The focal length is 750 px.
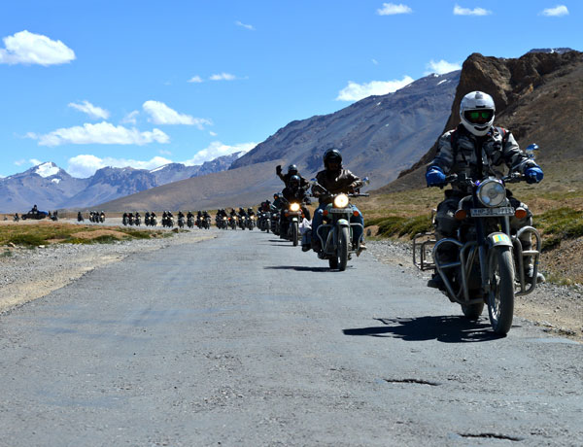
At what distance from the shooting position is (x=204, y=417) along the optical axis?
441 cm

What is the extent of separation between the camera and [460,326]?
7.91 meters

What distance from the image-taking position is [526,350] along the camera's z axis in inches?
254

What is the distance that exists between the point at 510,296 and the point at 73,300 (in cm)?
654

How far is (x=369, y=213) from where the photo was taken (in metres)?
71.9

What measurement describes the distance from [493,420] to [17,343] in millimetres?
4749

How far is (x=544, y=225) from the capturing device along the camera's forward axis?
20.8 m

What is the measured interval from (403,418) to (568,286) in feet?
30.5

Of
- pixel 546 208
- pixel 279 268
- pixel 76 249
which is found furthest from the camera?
pixel 546 208

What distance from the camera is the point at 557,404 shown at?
4.66 meters

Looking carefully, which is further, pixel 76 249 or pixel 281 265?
pixel 76 249

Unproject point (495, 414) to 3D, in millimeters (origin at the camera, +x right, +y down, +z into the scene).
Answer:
(1205, 1130, 4422)

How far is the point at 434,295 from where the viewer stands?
36.4 ft

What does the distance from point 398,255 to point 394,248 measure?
145 inches

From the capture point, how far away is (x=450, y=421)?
14.0 feet

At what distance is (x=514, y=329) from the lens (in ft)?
25.1

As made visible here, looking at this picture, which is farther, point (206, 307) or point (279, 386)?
point (206, 307)

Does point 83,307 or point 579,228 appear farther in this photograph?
point 579,228

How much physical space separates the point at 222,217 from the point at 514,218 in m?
57.0

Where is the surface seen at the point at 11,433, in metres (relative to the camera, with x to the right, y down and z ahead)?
(-1.56, 1.17, 4.16)

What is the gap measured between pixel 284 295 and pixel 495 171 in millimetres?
3978

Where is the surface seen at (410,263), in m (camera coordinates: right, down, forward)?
(2.92, 0.99, 18.31)

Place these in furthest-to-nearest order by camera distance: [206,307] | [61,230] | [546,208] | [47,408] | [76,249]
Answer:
[61,230], [546,208], [76,249], [206,307], [47,408]
